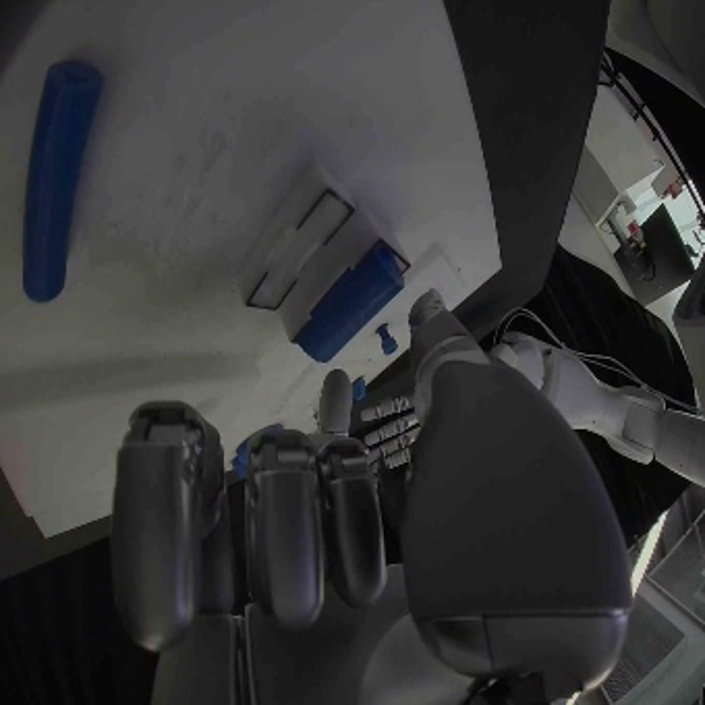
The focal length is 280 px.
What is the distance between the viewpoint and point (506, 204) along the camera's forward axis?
0.194m

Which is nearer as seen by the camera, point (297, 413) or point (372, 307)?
point (372, 307)

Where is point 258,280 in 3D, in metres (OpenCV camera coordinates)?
(-0.040, -0.025, 0.115)

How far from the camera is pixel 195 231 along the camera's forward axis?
94mm

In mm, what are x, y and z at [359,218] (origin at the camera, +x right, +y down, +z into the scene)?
(2, -47, 118)

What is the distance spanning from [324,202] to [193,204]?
46mm

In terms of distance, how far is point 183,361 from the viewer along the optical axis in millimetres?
138

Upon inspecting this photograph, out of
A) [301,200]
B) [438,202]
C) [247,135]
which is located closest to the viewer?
[247,135]

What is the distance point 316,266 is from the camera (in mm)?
126

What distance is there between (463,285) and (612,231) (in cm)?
155.3

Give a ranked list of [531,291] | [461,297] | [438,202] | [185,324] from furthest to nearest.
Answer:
[531,291] → [461,297] → [438,202] → [185,324]

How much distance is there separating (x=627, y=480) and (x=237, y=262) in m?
1.591

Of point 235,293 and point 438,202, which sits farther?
point 438,202

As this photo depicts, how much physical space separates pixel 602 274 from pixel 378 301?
1552 millimetres

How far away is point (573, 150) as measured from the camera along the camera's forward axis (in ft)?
0.548

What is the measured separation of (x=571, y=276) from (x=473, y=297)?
119.2 cm

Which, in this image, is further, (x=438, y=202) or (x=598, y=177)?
(x=598, y=177)

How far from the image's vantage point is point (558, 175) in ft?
0.626

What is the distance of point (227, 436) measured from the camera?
251 mm

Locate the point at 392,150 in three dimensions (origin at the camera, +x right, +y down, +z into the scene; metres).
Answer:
(0.016, -0.071, 0.111)

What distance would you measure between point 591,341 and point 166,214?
1.551 meters

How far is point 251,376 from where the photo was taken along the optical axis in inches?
6.89

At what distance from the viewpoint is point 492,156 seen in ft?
0.464
